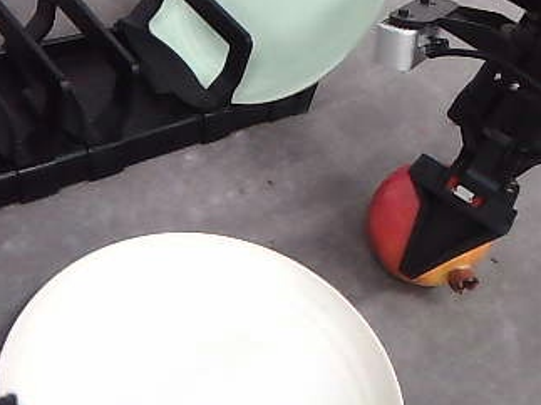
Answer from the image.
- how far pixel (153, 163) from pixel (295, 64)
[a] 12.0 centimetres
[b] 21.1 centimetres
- a
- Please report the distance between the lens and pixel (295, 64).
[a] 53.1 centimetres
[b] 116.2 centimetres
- a
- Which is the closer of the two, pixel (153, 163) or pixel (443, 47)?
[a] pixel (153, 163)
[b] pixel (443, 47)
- b
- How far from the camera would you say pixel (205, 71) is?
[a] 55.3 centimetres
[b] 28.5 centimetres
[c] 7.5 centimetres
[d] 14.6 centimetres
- a
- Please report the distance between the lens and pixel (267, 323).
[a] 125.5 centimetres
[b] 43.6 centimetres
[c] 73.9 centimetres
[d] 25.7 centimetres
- b
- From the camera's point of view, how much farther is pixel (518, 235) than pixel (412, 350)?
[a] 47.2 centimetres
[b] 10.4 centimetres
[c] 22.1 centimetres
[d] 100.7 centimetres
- b
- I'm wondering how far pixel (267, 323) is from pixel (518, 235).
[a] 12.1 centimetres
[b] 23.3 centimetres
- b
